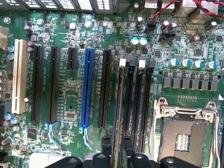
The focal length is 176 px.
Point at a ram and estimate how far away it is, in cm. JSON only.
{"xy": [118, 104], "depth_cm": 20.7}
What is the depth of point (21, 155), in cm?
22.0
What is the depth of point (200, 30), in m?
0.198
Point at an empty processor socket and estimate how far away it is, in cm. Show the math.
Pixel: (182, 140)
Edges: (161, 136), (202, 143)
Size in pixels = sqrt((202 - 161)^2 + (143 - 136)^2) = 42 px
True size ≈ 4.8 cm
Depth = focal length * true size / size in pixels = 176 * 4.8 / 42 = 20.1 cm
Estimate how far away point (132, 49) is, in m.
0.205
